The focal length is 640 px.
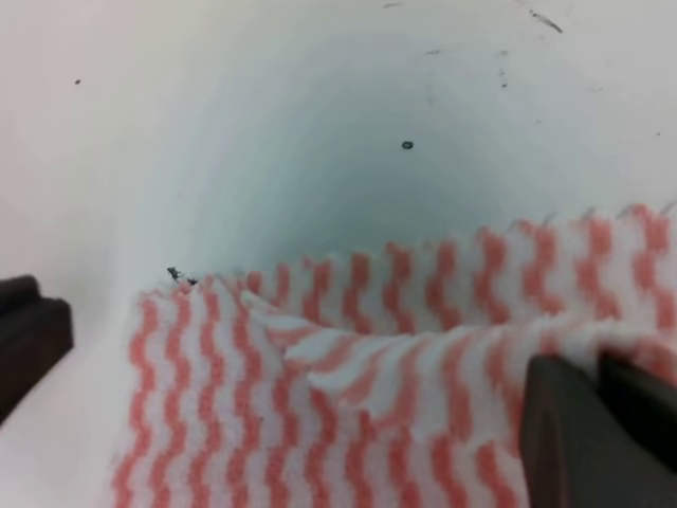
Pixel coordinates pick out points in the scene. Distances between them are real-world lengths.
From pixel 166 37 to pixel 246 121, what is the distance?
0.219ft

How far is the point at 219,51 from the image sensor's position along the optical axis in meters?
0.27

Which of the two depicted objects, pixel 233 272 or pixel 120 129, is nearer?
pixel 233 272

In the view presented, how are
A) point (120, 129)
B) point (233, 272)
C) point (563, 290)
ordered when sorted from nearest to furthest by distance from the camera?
point (563, 290) → point (233, 272) → point (120, 129)

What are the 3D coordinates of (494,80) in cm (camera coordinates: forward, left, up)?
(21.8, -5.7, 6.5)

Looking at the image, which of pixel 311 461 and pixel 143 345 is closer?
pixel 311 461

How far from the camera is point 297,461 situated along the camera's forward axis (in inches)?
8.00

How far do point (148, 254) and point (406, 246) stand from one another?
105mm

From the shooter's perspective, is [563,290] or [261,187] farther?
[261,187]

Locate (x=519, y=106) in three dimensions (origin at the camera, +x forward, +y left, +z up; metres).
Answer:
(0.212, -0.063, 0.054)

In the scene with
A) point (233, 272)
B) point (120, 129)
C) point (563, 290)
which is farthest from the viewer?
point (120, 129)

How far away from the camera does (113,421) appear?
0.771 feet

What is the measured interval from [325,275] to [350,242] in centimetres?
1.4

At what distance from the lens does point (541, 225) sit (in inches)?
7.72

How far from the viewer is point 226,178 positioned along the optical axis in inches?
9.83

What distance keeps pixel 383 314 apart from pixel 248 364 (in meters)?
0.05

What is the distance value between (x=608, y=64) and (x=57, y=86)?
0.24m

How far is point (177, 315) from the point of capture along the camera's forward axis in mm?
237

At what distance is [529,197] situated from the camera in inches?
7.92

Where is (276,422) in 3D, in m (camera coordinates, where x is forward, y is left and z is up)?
(0.210, 0.016, -0.049)

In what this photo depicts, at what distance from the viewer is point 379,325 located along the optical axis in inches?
8.08

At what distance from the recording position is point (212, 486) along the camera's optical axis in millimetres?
212

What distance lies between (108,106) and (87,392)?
0.13 metres
